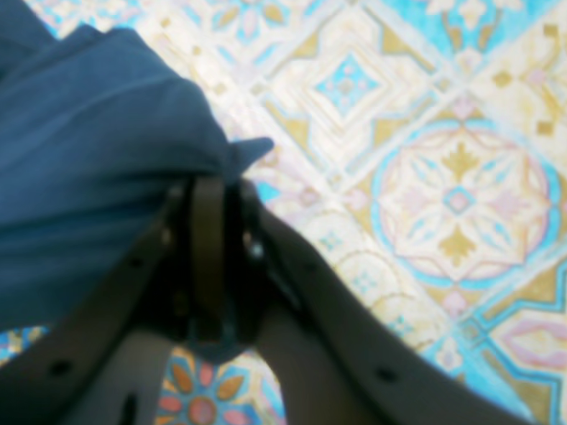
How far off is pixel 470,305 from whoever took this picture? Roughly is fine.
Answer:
0.22 m or so.
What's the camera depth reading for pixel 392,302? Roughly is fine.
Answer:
I'd estimate 0.22 m.
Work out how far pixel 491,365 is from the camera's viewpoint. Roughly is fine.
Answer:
Its depth is about 0.21 m.
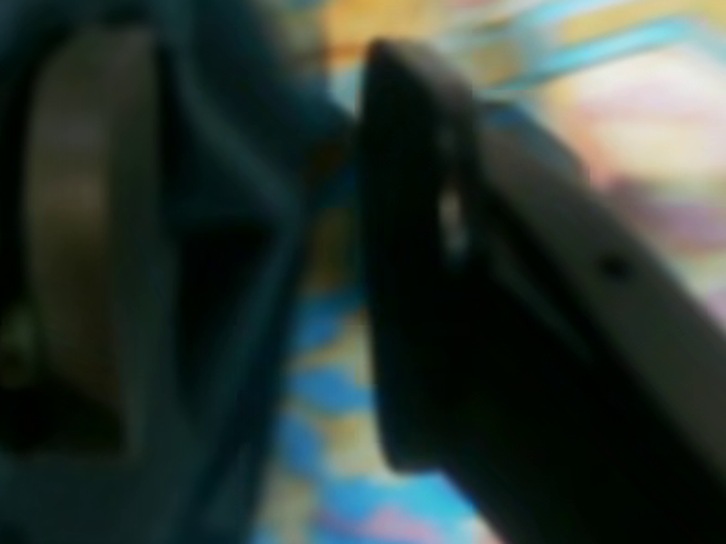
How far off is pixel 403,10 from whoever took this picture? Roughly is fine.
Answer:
0.16 m or so.
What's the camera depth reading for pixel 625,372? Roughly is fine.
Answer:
I'd estimate 0.07 m.
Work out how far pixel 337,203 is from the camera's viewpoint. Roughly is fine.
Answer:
Its depth is about 0.15 m.
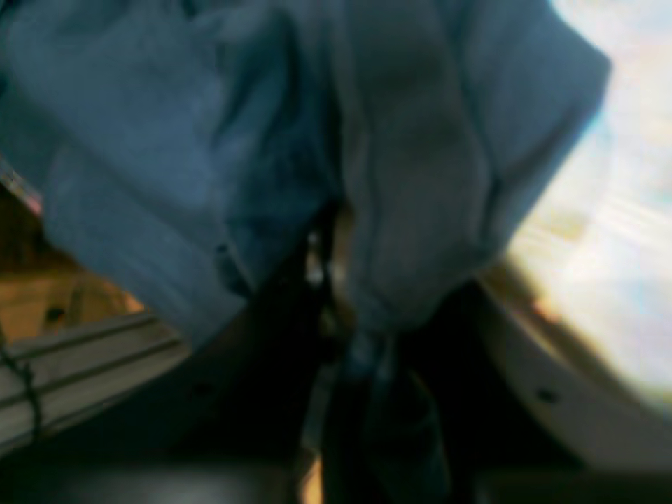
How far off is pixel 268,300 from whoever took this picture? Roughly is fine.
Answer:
0.08 m or so.
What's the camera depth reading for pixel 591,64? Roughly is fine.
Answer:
I'd estimate 0.09 m.
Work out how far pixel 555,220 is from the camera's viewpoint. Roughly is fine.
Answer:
Its depth is about 0.10 m.
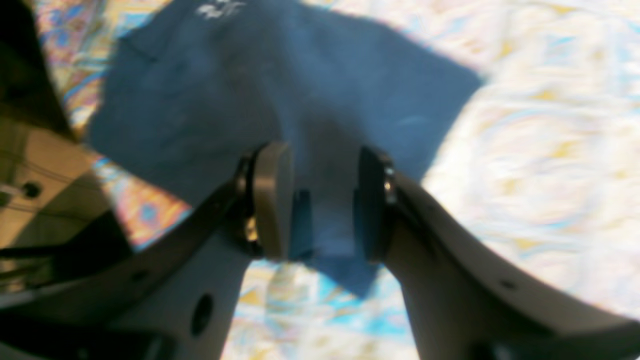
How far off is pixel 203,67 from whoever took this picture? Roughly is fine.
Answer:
0.21 m or so.
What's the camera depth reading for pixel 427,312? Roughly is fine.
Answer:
I'd estimate 0.07 m.
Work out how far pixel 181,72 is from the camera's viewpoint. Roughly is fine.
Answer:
Its depth is about 0.22 m.
